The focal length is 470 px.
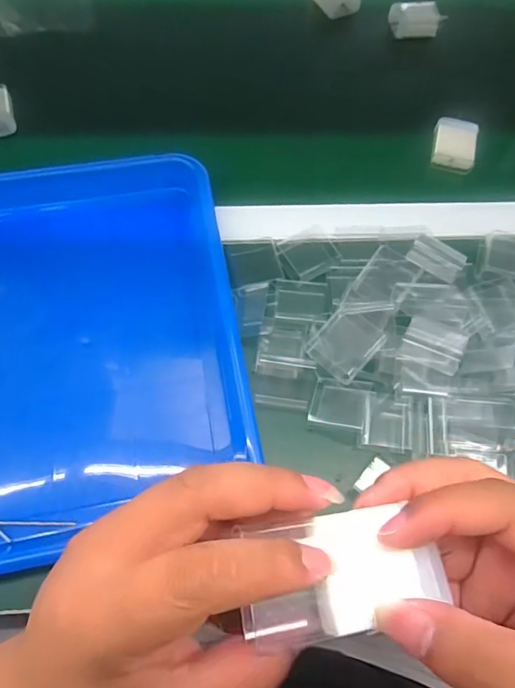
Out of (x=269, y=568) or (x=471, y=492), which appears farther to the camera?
(x=471, y=492)

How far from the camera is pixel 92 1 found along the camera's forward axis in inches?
24.80

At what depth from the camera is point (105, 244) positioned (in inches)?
17.48

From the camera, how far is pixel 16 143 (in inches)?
19.81

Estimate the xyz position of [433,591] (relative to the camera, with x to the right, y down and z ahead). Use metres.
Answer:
(0.064, 0.091, 0.168)

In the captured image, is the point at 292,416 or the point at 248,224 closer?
the point at 292,416

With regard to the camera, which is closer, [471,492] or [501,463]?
[471,492]

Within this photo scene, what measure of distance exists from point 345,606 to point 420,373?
10.07 inches

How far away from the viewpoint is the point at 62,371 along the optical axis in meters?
0.391

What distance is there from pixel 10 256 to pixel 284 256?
0.796 ft

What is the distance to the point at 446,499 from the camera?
0.165 meters

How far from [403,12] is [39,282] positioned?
20.05 inches

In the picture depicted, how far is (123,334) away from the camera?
410 millimetres

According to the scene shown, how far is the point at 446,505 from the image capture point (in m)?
0.164

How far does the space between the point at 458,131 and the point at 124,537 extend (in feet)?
1.656

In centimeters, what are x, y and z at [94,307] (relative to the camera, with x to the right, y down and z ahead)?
(-14.4, -3.2, 41.9)

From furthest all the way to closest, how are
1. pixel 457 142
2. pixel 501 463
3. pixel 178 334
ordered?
pixel 457 142, pixel 178 334, pixel 501 463

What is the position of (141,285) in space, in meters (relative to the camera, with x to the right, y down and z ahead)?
(-0.106, -0.052, 0.431)

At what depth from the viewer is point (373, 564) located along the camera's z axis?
0.169 m

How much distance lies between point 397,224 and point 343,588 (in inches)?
14.55

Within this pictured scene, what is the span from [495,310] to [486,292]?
0.019 m

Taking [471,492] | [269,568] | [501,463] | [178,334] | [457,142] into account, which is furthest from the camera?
[457,142]

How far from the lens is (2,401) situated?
1.220 feet
